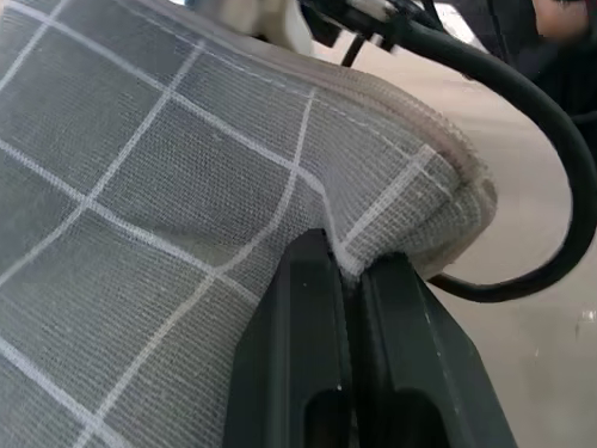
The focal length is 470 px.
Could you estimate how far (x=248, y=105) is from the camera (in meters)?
0.10

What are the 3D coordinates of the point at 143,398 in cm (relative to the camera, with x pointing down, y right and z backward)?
(2.9, -2.6, -7.8)

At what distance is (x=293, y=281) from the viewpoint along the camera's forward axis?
0.229 feet

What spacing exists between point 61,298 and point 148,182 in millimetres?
30

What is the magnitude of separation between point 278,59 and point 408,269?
5.4cm

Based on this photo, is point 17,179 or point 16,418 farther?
point 17,179

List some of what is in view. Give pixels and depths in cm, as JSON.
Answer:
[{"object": "grey plaid pouch", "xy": [136, 219], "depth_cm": 9.9}]

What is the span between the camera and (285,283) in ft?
0.23

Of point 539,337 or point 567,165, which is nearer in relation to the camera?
point 567,165

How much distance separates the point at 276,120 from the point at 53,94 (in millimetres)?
57

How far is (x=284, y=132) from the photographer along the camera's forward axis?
0.10 meters

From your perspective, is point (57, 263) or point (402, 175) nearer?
point (402, 175)

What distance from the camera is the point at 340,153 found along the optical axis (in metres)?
0.08

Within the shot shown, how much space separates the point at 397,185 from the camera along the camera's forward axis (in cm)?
7.4

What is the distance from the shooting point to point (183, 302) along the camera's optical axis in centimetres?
8.8

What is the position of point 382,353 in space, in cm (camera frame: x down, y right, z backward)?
(1.7, 1.1, -6.3)

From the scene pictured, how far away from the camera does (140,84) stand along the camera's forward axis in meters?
0.11
